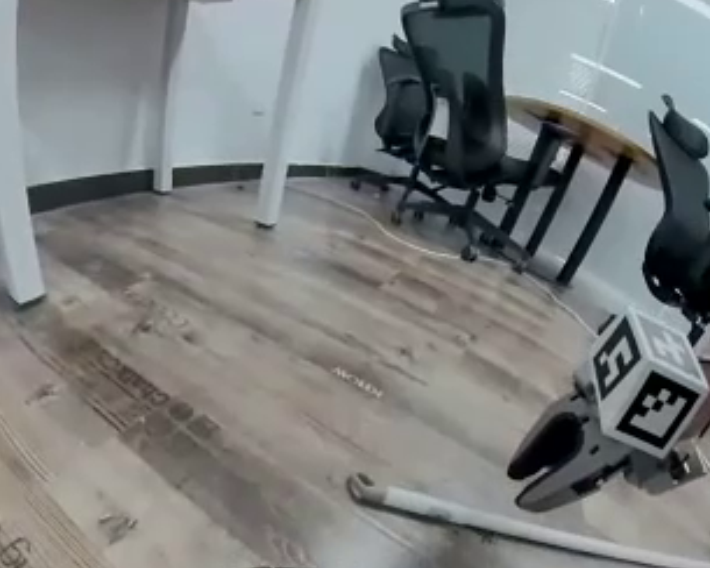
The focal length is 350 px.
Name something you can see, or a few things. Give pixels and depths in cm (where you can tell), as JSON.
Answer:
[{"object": "handle", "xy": [538, 529], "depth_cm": 35.2}, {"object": "white desk", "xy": [10, 80]}]

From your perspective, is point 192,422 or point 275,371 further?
point 275,371

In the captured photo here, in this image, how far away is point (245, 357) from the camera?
1.652 ft

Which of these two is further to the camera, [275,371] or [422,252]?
[422,252]

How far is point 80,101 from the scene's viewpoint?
2.938ft

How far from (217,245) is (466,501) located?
0.808m

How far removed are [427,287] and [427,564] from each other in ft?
2.653

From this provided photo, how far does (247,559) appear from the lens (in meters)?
0.230

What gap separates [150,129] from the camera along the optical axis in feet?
3.874

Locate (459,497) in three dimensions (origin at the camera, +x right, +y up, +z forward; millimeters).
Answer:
(142, -250, 382)

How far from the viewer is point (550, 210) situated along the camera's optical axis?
220.3 centimetres

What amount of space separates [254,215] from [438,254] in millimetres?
698

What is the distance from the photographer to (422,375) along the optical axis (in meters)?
0.607

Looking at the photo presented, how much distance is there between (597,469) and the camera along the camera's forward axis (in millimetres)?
254

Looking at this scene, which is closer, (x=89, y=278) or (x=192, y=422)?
(x=192, y=422)

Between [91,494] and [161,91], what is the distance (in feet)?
4.437

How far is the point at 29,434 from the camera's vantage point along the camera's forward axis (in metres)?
0.255

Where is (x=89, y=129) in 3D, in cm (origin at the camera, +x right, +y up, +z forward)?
(-79.6, 56.4, 95.8)
